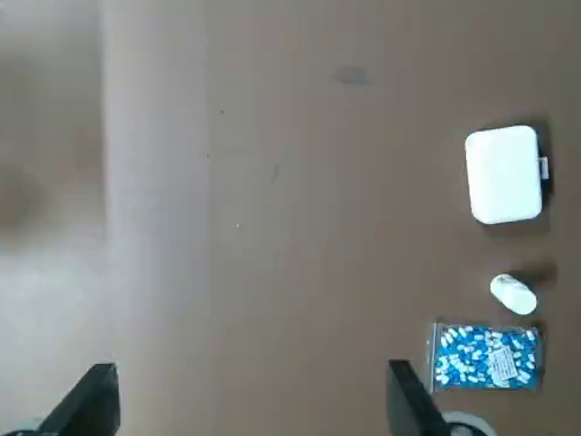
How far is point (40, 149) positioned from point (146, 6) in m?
0.22

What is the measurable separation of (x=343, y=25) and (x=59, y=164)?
0.39 metres

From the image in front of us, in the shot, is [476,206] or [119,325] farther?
[119,325]

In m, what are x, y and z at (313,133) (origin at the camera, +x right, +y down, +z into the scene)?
(0.028, -0.103, 0.553)

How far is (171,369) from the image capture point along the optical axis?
24.07 inches

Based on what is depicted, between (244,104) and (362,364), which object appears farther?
(362,364)

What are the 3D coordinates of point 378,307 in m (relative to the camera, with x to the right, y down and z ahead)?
(0.112, 0.114, 0.589)

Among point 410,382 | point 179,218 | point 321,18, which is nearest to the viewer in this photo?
point 410,382

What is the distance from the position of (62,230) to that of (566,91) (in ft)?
2.10

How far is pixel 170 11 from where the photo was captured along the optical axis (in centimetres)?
53.2

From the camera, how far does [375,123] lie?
1.802 feet

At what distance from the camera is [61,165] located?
1.866 feet

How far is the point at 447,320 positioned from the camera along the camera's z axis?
1.934 feet

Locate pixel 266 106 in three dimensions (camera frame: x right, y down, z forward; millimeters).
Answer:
(-29, -135, 549)

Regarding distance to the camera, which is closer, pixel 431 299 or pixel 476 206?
pixel 476 206

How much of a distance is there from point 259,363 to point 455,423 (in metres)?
0.53

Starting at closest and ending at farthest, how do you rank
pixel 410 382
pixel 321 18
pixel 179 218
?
pixel 410 382, pixel 321 18, pixel 179 218

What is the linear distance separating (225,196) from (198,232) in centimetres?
5.9

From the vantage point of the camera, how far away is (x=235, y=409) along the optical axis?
61.8 cm

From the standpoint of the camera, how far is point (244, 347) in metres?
0.60

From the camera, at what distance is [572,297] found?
580 millimetres

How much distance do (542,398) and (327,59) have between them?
511 mm

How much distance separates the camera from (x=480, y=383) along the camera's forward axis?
59.4cm
